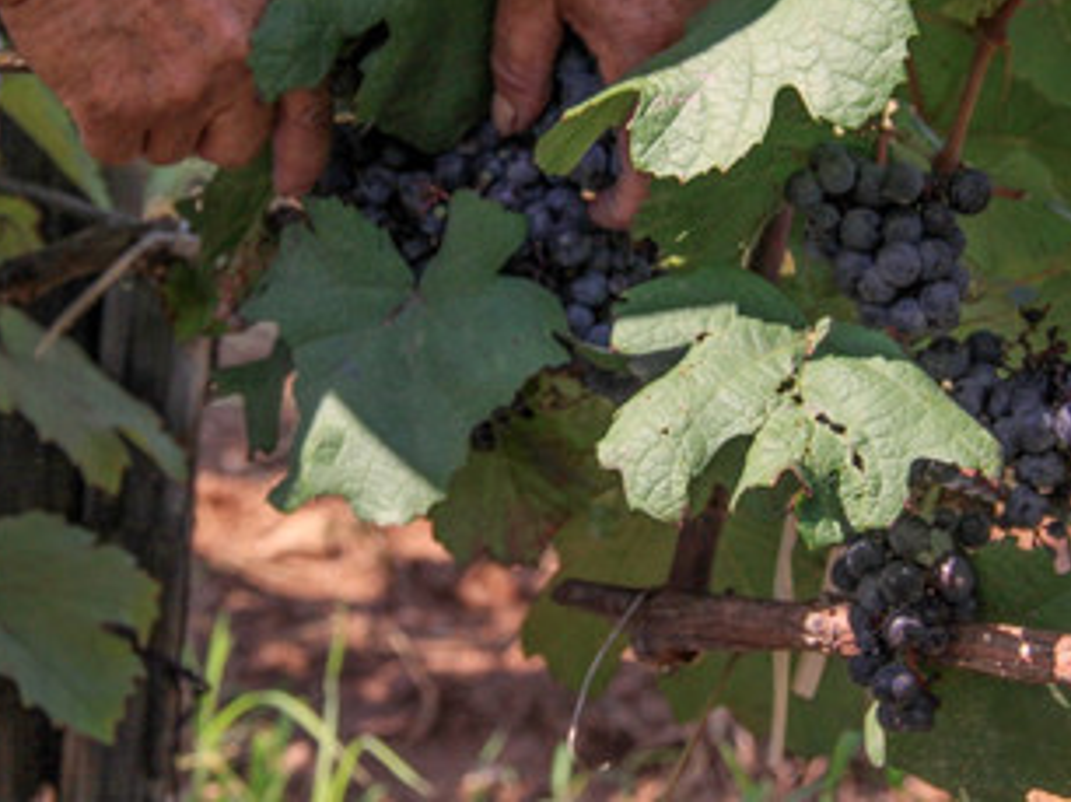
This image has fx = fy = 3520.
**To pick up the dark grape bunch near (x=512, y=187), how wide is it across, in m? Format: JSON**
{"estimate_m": 0.100}

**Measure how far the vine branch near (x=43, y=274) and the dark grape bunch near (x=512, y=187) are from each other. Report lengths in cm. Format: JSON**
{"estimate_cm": 46.5}

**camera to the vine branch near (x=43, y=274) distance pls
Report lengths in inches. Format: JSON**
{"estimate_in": 67.1}

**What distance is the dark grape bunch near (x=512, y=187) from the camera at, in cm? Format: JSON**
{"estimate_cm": 130.6}

